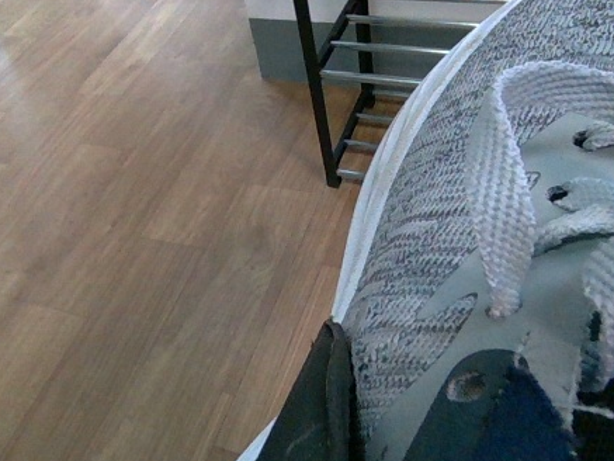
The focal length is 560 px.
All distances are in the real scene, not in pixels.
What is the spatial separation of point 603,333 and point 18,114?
3.967 ft

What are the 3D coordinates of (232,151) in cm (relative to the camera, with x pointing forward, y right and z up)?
(91.1, -12.1, 12.9)

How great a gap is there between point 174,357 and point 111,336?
0.318 feet

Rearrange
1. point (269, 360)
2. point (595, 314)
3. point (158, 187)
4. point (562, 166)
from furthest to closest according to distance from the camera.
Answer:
1. point (158, 187)
2. point (269, 360)
3. point (562, 166)
4. point (595, 314)

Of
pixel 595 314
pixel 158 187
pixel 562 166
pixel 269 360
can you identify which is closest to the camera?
pixel 595 314

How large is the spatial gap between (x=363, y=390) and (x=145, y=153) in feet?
3.03

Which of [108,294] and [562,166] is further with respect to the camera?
[108,294]

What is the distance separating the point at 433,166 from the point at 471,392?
0.06m

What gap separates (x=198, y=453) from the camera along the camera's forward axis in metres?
0.60

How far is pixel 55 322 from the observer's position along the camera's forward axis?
2.425 feet

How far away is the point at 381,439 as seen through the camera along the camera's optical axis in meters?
0.07

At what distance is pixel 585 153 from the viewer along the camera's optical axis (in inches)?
3.81

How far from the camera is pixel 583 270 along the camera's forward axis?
0.08m

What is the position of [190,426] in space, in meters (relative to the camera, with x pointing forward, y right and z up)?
(0.623, -0.130, -0.217)

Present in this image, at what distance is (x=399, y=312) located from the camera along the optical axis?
3.53 inches

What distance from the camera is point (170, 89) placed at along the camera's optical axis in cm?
106.2

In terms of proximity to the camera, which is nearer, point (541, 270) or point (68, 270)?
point (541, 270)

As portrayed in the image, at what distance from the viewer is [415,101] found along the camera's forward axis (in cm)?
16.6

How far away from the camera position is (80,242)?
829 mm

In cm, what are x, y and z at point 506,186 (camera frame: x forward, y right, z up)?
(8.5, 3.0, 0.7)

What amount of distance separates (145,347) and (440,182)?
2.105ft

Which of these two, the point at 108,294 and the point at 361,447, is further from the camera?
the point at 108,294

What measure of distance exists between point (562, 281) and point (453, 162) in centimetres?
4.2
